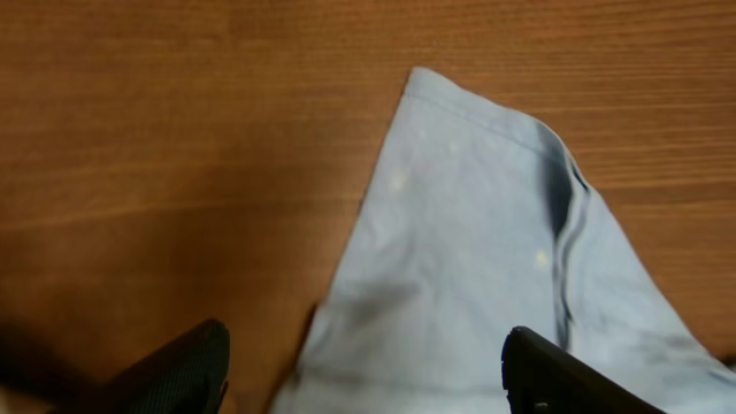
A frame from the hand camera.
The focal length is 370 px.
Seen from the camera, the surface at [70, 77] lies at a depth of 7.0 inches.
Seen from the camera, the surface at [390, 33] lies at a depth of 7.7 inches.
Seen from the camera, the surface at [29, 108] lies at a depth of 6.9 inches.
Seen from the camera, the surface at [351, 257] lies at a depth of 7.2 inches.
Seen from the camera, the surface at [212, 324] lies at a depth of 3.4 inches.
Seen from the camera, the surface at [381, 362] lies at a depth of 7.1 inches.
